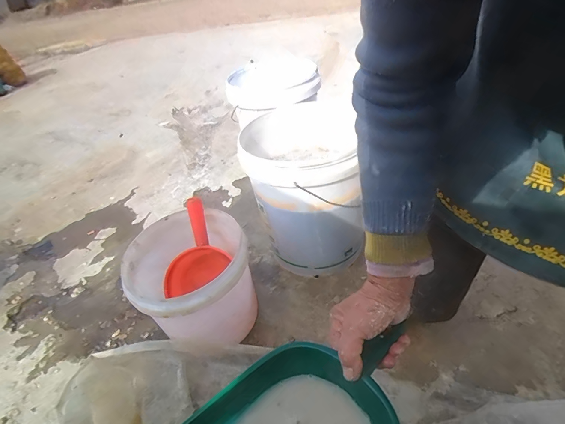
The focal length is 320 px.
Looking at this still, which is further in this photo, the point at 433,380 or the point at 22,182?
the point at 22,182

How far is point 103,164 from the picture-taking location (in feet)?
4.96

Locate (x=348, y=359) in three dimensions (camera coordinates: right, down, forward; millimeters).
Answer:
(70, 155, 333)

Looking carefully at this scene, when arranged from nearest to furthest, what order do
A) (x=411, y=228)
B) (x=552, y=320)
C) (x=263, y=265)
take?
(x=411, y=228), (x=552, y=320), (x=263, y=265)

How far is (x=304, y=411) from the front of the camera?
1.132 feet

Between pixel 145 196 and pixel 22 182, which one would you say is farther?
pixel 22 182

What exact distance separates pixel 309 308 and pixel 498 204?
510 mm

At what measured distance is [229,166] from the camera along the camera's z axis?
1402 millimetres

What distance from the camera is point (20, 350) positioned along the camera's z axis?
2.510 ft

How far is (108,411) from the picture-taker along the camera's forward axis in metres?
0.59

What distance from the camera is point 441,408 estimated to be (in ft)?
1.90

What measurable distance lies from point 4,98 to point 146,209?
5.776 ft

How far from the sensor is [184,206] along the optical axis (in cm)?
119.7

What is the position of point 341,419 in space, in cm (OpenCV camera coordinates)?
(6.2, 21.8, 33.2)

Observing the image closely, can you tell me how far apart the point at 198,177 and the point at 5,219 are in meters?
0.72

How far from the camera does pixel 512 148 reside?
0.34m

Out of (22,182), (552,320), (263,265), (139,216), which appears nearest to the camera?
(552,320)

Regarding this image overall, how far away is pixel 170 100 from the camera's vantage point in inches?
85.34

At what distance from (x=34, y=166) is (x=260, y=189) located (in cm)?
136.1

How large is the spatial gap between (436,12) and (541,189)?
0.24 m

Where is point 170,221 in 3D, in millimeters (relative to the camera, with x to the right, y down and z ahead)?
(-260, 22, 736)

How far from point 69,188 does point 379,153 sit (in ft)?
4.63

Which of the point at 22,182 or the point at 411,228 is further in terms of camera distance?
the point at 22,182
